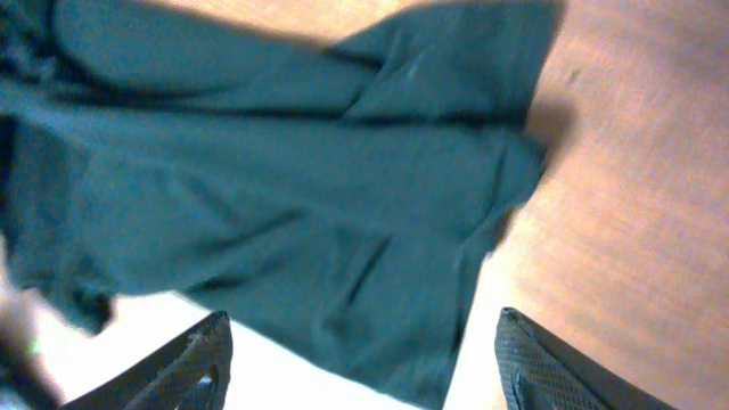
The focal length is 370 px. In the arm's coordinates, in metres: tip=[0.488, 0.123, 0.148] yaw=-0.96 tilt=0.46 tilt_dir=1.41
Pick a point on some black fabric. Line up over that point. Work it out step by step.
Black fabric: at (269, 175)
Where the gripper would land: (443, 231)
Gap right in the image ≈ -0.134 m
Gap up in the image ≈ 0.034 m
Image right, in the arm's axes = (cos(yaw), sin(yaw)) = (cos(-0.96), sin(-0.96)) = (0.574, -0.819)
Image up, in the arm's axes = (-sin(yaw), cos(yaw)) = (0.819, 0.574)
Move = gap right × image right + gap up × image up = -0.134 × (0.574, -0.819) + 0.034 × (0.819, 0.574) = (-0.049, 0.129) m
Goal = tip + move = (0.488, 0.123) + (-0.049, 0.129) = (0.439, 0.252) m
Distance to move = √((-0.049)² + 0.129²) = 0.138 m
Already lined up (within 0.02 m)? 0.138 ≥ 0.02, so no
